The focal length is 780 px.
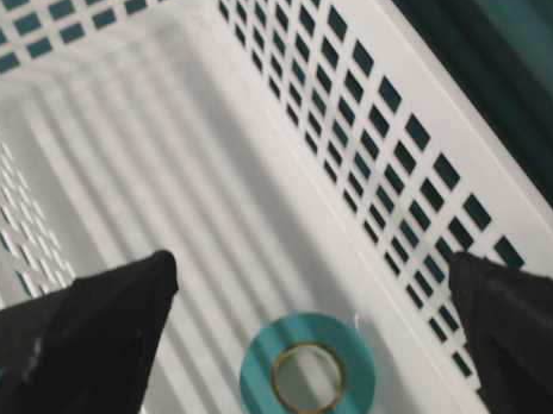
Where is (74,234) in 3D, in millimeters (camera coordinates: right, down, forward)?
(-86, 12, 333)

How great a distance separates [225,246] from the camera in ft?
1.09

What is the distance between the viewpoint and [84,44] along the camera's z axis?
0.36 metres

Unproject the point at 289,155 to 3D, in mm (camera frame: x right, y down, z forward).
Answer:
(6, -23, 349)

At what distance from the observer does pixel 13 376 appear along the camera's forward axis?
0.287 ft

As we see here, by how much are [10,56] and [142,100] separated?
0.06 m

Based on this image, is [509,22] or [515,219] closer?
[515,219]

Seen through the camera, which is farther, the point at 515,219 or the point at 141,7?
the point at 141,7

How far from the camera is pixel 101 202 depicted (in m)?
0.34

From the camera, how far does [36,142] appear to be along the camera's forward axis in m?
0.35

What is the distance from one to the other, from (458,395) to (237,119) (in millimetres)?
155

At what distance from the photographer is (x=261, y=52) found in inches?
13.26

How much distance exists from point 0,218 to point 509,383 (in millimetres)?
155

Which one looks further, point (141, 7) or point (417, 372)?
point (141, 7)

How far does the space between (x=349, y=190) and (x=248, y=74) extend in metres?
0.08

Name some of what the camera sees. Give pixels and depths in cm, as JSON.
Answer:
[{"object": "basket", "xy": [417, 174], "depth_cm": 25.1}, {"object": "tape", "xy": [308, 380], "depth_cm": 30.6}]

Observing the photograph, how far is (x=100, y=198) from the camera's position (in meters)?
0.34

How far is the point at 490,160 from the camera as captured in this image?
210mm
